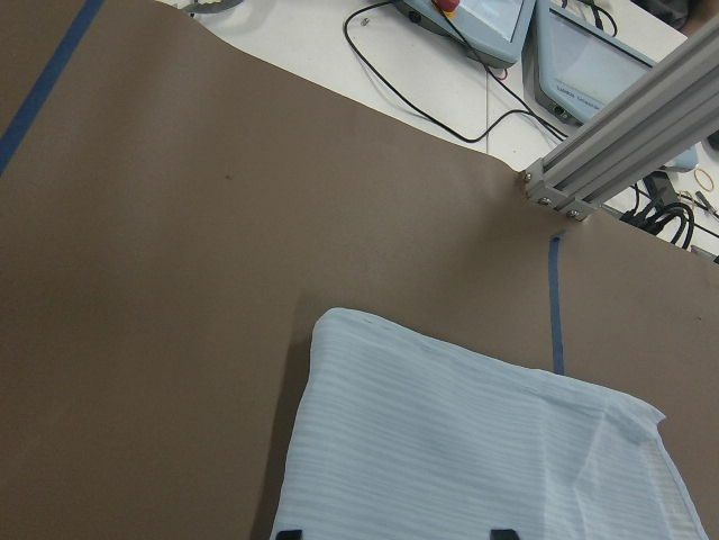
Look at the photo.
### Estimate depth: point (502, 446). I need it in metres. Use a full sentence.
In camera coordinates, point (502, 446) has a depth of 0.353 meters.

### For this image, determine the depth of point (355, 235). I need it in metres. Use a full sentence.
The distance from the camera to point (355, 235) is 0.374 meters.

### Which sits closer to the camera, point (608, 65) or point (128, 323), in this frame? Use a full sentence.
Of point (608, 65) and point (128, 323), the shallower in depth is point (128, 323).

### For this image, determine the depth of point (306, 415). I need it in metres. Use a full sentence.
The z-distance from the camera to point (306, 415) is 0.296 meters.

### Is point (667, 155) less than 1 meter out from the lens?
Yep

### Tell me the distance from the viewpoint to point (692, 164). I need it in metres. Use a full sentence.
The range from the camera to point (692, 164) is 0.791 meters.

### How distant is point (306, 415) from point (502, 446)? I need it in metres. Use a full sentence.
The estimated distance from point (306, 415) to point (502, 446) is 0.143 meters.

